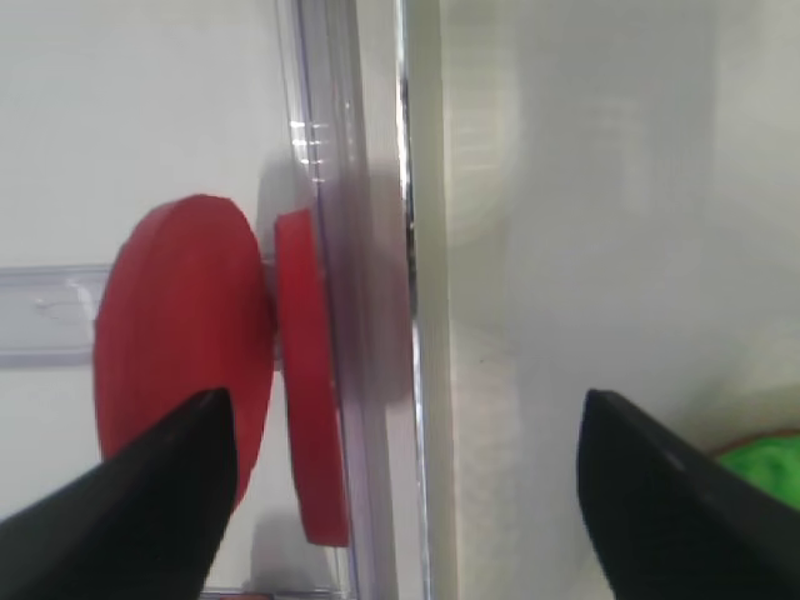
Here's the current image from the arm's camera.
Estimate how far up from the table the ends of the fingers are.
The tool tip's height over the table is 72 mm.
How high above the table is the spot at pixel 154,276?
Relative to the table, the height of the spot at pixel 154,276 is 69 mm.
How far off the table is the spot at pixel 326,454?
Relative to the table, the height of the spot at pixel 326,454 is 81 mm.
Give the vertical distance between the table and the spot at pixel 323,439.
Measured up from the table, the spot at pixel 323,439 is at 81 mm.
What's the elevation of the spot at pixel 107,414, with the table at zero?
Relative to the table, the height of the spot at pixel 107,414 is 85 mm.
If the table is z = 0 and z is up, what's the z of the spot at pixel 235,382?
Measured up from the table, the spot at pixel 235,382 is at 42 mm.
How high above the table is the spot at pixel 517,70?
Relative to the table, the height of the spot at pixel 517,70 is 0 mm.
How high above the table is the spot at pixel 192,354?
Relative to the table, the height of the spot at pixel 192,354 is 62 mm.
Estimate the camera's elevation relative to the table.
The lens's height over the table is 180 mm.
